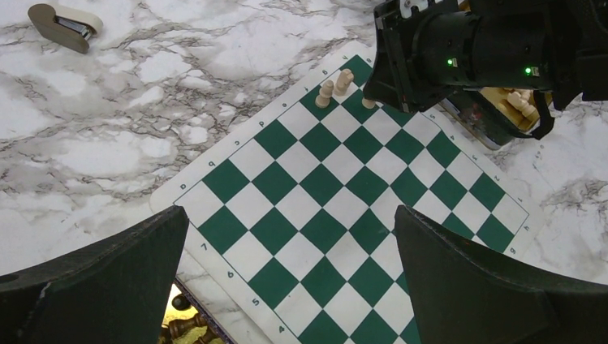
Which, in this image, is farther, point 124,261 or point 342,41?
point 342,41

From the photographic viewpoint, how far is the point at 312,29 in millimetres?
468

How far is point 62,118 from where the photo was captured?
0.372 metres

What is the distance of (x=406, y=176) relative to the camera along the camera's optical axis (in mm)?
414

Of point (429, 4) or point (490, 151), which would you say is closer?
point (429, 4)

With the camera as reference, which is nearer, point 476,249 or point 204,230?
point 476,249

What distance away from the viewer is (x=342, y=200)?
0.391m

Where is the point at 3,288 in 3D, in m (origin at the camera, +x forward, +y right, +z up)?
(0.064, -0.055, -0.021)

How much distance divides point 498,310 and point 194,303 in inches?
10.44

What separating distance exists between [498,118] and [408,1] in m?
0.211

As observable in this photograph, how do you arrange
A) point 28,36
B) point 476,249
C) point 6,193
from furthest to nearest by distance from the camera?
point 28,36, point 6,193, point 476,249

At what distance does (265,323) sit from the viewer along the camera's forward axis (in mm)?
336

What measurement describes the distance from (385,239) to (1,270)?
1.210ft

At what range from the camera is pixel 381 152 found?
42.0 centimetres

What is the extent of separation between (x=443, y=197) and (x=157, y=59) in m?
0.376

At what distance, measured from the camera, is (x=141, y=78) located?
402mm

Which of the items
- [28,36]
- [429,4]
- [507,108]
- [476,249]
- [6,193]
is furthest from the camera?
[507,108]

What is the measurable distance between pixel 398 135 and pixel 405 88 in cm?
13.0

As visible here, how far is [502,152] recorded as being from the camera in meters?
0.452

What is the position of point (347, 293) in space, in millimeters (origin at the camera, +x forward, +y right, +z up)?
(358, 44, -124)

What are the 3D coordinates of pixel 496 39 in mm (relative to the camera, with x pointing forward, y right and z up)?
(230, 128, 88)

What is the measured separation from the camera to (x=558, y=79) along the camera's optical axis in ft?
0.713

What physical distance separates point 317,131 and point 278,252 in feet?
0.486
